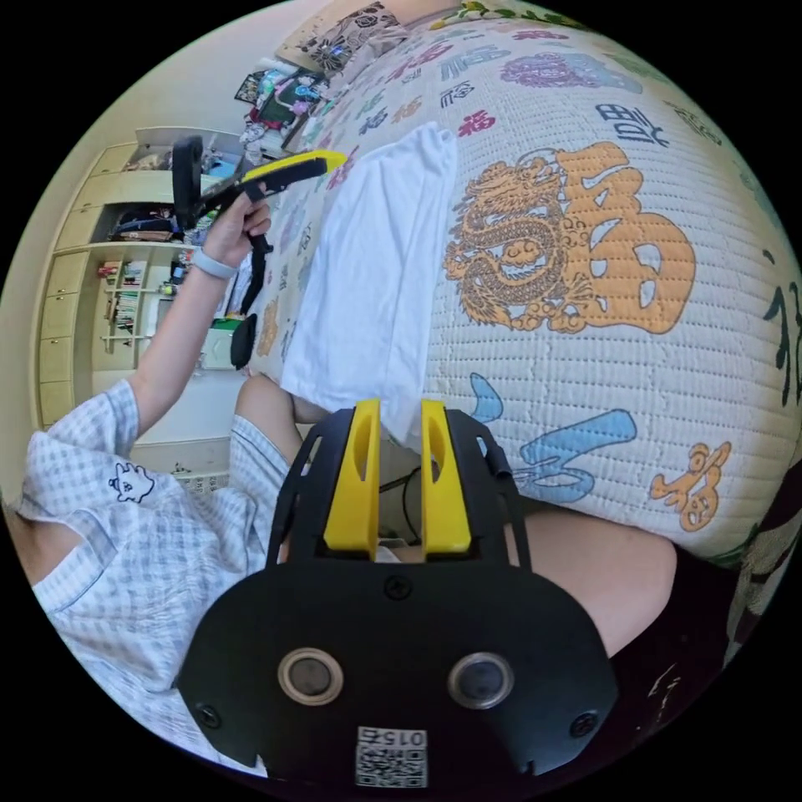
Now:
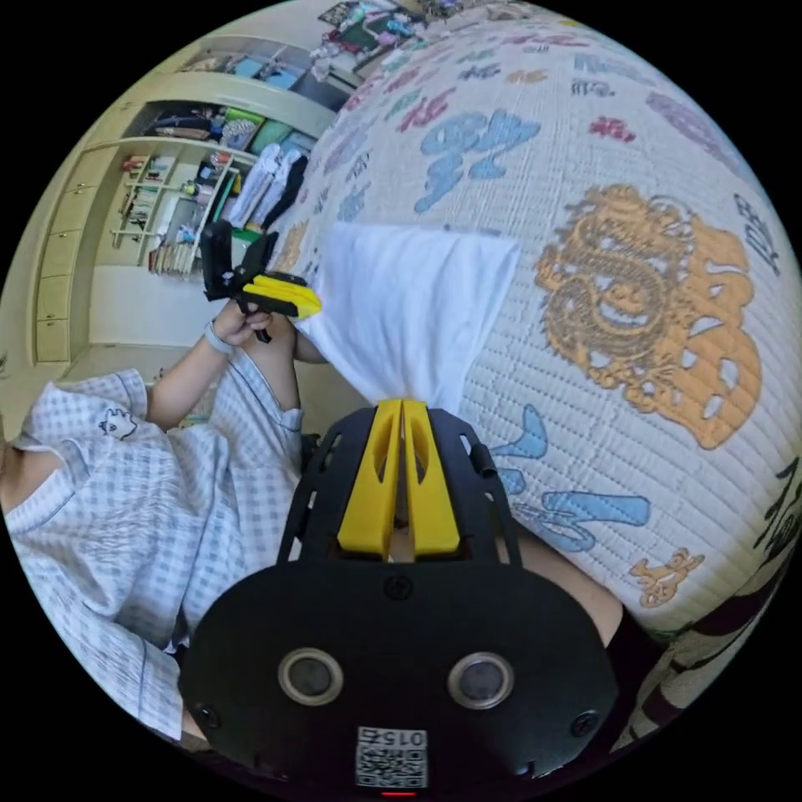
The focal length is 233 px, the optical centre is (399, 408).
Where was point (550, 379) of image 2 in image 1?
[482, 345]
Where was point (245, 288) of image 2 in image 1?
moved
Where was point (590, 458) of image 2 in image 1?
[544, 395]
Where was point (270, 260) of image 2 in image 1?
[254, 340]
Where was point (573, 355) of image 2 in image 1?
[494, 317]
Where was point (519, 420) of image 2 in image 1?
[470, 391]
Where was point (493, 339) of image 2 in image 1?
[431, 334]
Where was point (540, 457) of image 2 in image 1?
[501, 415]
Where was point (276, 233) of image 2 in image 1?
[254, 315]
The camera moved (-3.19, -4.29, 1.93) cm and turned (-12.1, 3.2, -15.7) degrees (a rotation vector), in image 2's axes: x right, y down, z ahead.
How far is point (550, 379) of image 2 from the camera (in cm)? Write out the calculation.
In image 1: (482, 345)
Lens distortion: too large to triangulate
Depth ≈ 13.4 cm
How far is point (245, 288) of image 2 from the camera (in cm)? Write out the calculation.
In image 1: it moved, so can't triangulate
Depth ≈ 24.8 cm
